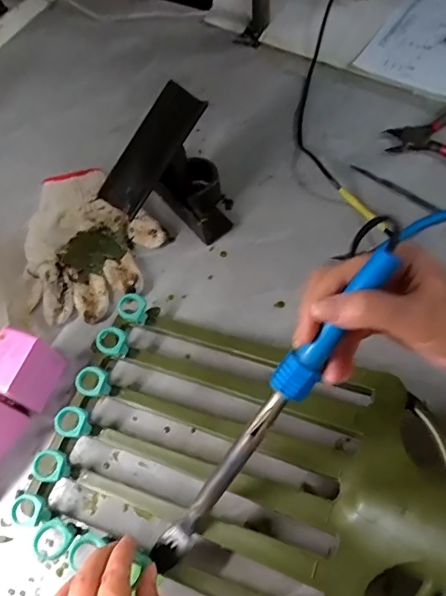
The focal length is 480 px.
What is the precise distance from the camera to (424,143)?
1.821 feet

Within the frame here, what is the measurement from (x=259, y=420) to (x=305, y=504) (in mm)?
87

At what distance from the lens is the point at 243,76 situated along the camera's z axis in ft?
2.182

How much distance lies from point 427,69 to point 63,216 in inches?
19.04

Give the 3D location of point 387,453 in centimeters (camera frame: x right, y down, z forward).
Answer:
(12.3, 11.6, 35.2)

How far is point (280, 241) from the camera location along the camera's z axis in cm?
52.2

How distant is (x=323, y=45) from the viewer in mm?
679

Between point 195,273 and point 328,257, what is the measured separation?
0.143 m

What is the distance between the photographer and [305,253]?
1.710 feet

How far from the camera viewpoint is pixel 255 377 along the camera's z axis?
1.398 ft

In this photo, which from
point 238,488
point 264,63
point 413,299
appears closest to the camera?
point 413,299

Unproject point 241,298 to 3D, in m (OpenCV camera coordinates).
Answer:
(0.019, 0.000, 0.489)

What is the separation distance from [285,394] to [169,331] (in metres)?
0.190

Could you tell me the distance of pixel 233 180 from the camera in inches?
21.82

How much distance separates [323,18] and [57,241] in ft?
1.568

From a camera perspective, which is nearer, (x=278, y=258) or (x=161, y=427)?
(x=161, y=427)

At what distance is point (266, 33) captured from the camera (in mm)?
723

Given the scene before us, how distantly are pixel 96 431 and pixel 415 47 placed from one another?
604mm

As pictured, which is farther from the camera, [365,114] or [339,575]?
[365,114]

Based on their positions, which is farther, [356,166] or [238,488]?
[356,166]

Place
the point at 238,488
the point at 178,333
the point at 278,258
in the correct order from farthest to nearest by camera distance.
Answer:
the point at 278,258 → the point at 178,333 → the point at 238,488

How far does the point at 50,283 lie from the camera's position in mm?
516

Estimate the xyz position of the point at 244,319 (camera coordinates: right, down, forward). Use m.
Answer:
(0.021, 0.021, 0.470)
